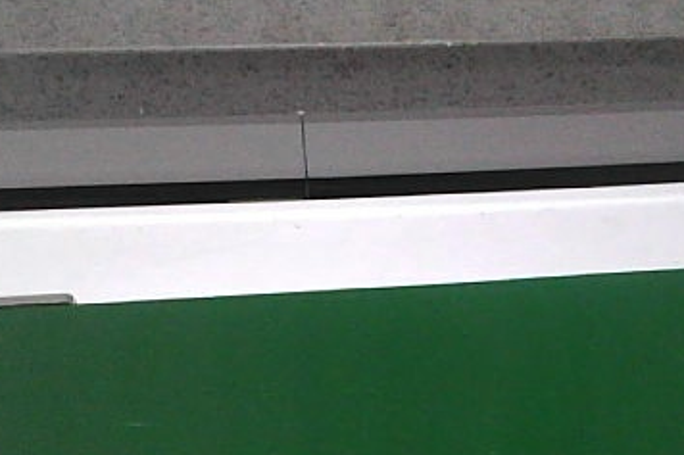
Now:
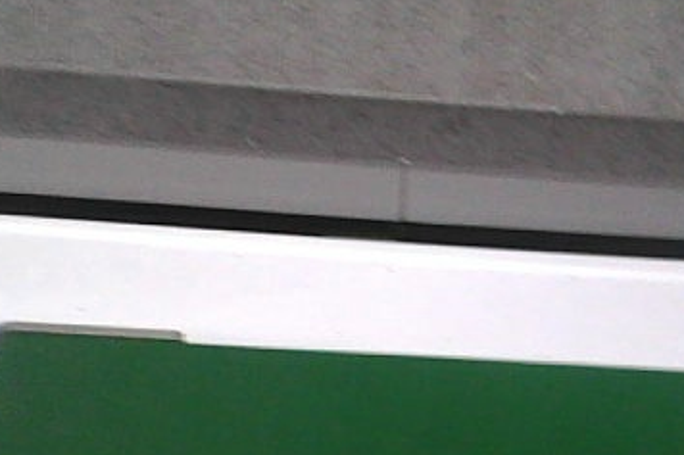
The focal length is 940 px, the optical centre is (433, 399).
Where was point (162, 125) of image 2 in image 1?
[46, 101]
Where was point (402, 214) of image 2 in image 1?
[308, 170]
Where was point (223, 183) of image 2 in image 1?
[120, 157]
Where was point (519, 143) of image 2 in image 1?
[412, 81]
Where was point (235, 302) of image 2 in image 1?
[143, 274]
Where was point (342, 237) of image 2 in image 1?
[250, 200]
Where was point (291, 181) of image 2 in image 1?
[188, 148]
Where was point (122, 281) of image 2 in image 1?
[24, 265]
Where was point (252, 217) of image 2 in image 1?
[156, 191]
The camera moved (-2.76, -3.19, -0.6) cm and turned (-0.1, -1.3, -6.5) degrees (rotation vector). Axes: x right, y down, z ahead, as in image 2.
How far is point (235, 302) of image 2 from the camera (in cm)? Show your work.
In image 1: (143, 274)
Lens distortion: small
Without the rotation = (143, 274) rotated by (0.1, 1.3, 6.5) degrees = (182, 243)
Parallax in y = 243 − 302 = -59 px
Pixels from centre = 243 − 399 = -156 px
Depth = (focal length × move down − pixels from centre × move ahead) ÷ parallax = (940 × (-3.19) − (-156) × (-0.6)) ÷ (-59) = (-2998.6 − 93.6) ÷ (-59) = -3092.2 ÷ (-59) = 52.4 cm
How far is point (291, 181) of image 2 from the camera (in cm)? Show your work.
In image 1: (188, 148)
Lens distortion: small
Without the rotation = (188, 148) rotated by (0.1, 1.3, 6.5) degrees = (240, 123)
Parallax in y = 123 − 181 = -58 px
Pixels from centre = 123 − 399 = -276 px
Depth = (focal length × move down − pixels from centre × move ahead) ÷ parallax = (940 × (-3.19) − (-276) × (-0.6)) ÷ (-58) = (-2998.6 − 165.6) ÷ (-58) = -3164.2 ÷ (-58) = 54.6 cm
